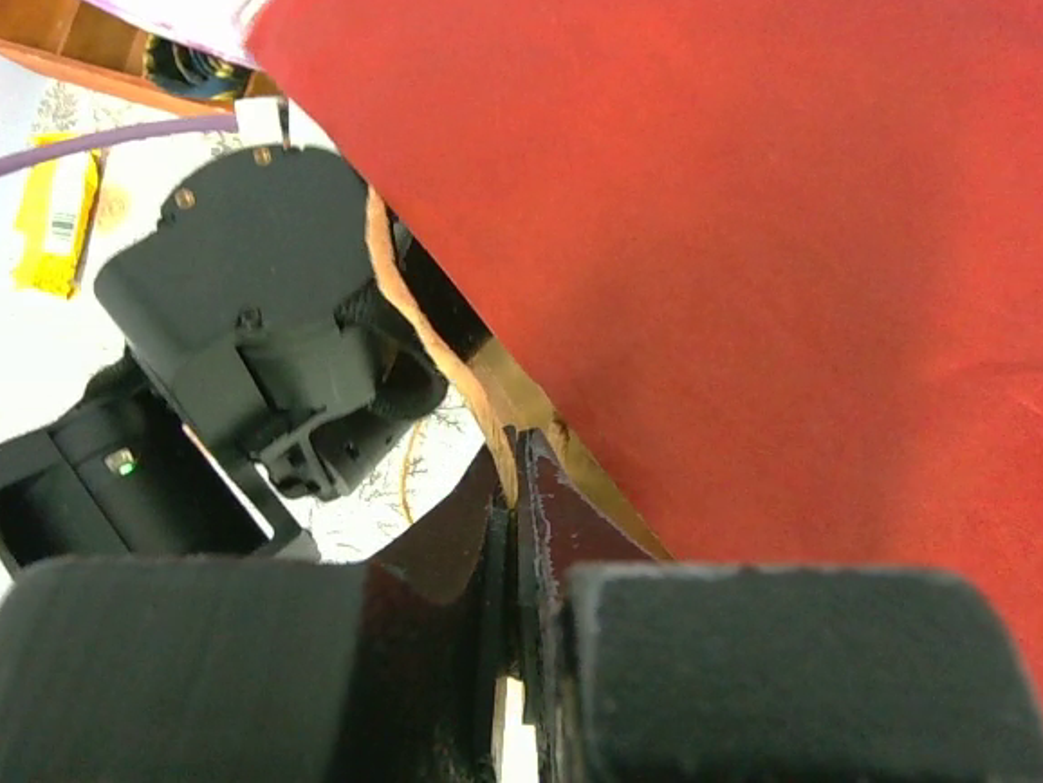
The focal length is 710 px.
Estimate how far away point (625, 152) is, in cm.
18.9
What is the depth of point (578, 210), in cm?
18.5
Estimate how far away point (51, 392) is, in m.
0.493
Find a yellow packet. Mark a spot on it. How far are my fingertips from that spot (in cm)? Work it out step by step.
Where the fingertips would meet: at (517, 446), depth ≈ 14.9 cm
Yellow packet: at (58, 197), depth ≈ 48.4 cm
Ahead = object depth − fingertip depth = 48.4 − 14.9 = 33.5 cm
Right of the fingertips ≈ -31.9 cm
Down from the fingertips ≈ -13.0 cm
Straight-line distance = √(ahead² + right² + down²) = √(33.5² + (-31.9)² + (-13.0)²) = 48.1 cm
